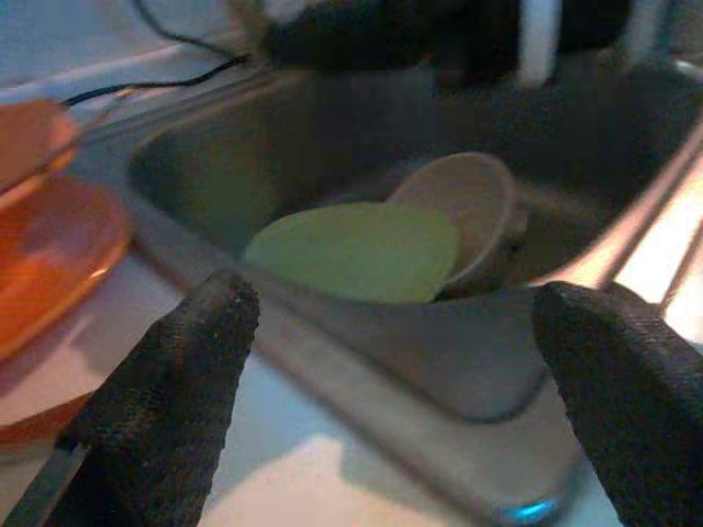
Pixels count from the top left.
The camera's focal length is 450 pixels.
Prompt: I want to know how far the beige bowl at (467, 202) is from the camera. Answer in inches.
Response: 18.2 in.

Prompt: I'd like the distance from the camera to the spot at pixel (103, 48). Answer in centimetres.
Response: 42.0 cm.

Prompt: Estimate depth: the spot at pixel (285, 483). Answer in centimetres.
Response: 13.4 cm.

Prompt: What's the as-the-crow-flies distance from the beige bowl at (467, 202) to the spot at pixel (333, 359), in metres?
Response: 0.337 m.

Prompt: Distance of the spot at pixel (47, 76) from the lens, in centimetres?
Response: 39.9 cm.

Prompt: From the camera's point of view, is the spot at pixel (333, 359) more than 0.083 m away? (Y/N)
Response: Y.

